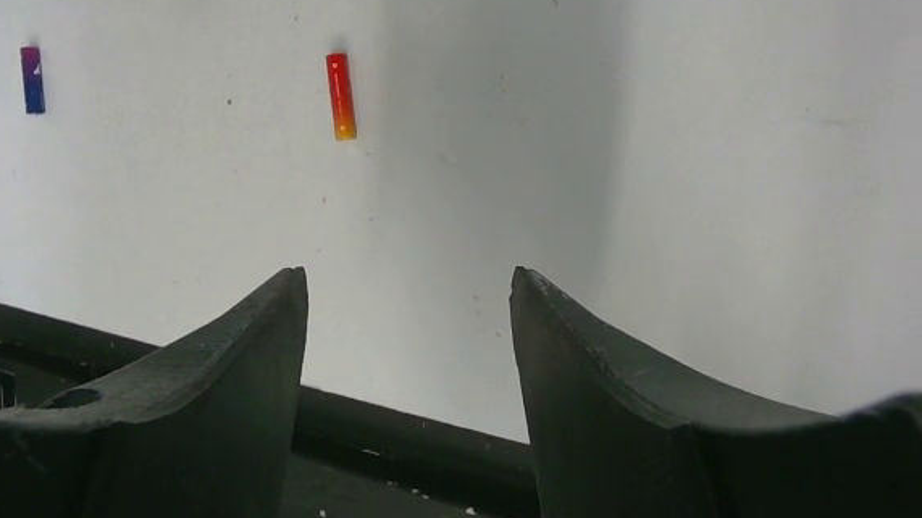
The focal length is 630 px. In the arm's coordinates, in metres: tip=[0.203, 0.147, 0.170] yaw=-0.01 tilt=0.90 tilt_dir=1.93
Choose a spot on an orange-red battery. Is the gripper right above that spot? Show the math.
Orange-red battery: pixel (338, 75)
Spot straight below the gripper: (550, 228)
Gap right in the picture ~ -0.104 m
Gap up in the picture ~ 0.075 m
Picture right, in the arm's axes = (cos(yaw), sin(yaw)) = (cos(-0.01), sin(-0.01)) = (1.000, -0.010)
Picture up, in the arm's axes = (-sin(yaw), cos(yaw)) = (0.010, 1.000)
Move = gap right * picture right + gap up * picture up = -0.104 * (1.000, -0.010) + 0.075 * (0.010, 1.000) = (-0.103, 0.076) m
Target = tip + move = (0.203, 0.147) + (-0.103, 0.076) = (0.100, 0.223) m
Distance to move = sqrt((-0.103)**2 + 0.076**2) = 0.128 m
Lined up (within 0.02 m)? 0.128 >= 0.02, so no
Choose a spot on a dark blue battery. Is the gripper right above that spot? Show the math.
Dark blue battery: pixel (29, 54)
Spot straight below the gripper: (550, 228)
Gap right in the picture ~ -0.332 m
Gap up in the picture ~ 0.104 m
Picture right, in the arm's axes = (cos(yaw), sin(yaw)) = (cos(-0.01), sin(-0.01)) = (1.000, -0.010)
Picture up, in the arm's axes = (-sin(yaw), cos(yaw)) = (0.010, 1.000)
Move = gap right * picture right + gap up * picture up = -0.332 * (1.000, -0.010) + 0.104 * (0.010, 1.000) = (-0.331, 0.107) m
Target = tip + move = (0.203, 0.147) + (-0.331, 0.107) = (-0.128, 0.254) m
Distance to move = sqrt((-0.331)**2 + 0.107**2) = 0.348 m
Lined up (within 0.02 m)? 0.348 >= 0.02, so no
